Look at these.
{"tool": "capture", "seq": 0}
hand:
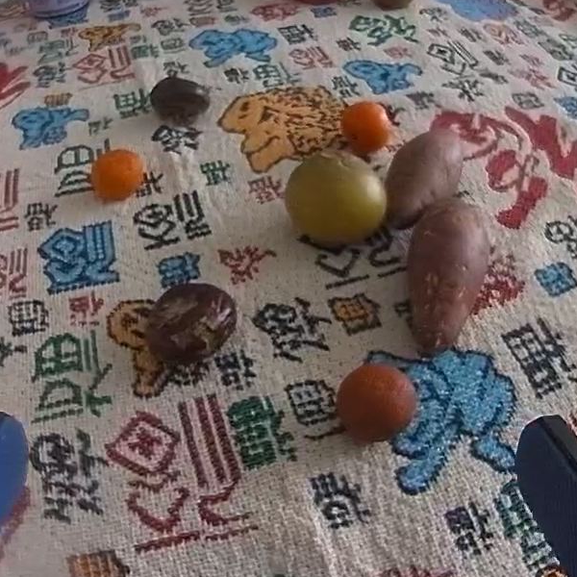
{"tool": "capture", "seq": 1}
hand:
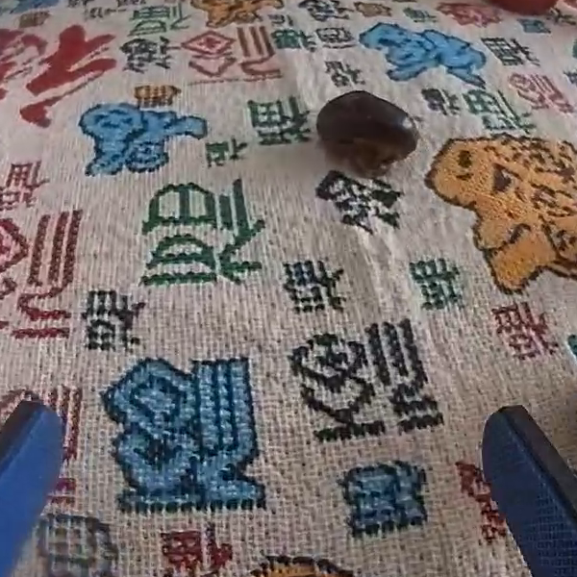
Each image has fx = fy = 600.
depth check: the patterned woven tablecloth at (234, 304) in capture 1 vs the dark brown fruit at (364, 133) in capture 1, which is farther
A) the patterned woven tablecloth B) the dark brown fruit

B

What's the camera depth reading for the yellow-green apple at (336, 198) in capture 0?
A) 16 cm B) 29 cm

B

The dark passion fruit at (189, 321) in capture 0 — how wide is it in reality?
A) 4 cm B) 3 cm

A

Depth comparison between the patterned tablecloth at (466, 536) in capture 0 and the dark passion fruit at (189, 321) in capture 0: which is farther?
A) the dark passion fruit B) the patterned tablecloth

A

